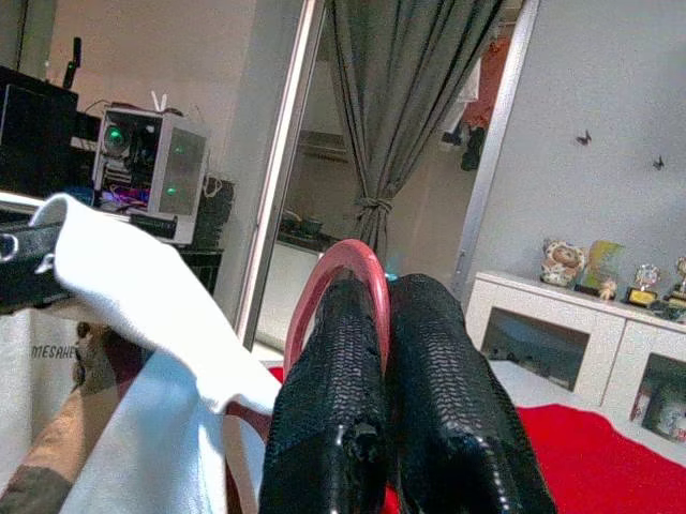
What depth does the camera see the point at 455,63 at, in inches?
58.4 inches, roughly.
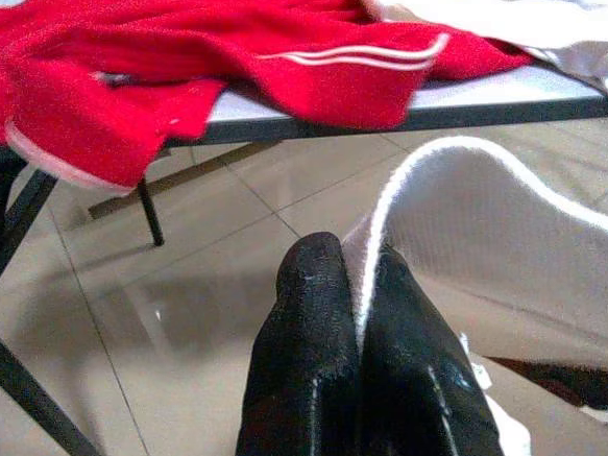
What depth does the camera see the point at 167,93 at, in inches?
11.0 inches, roughly.
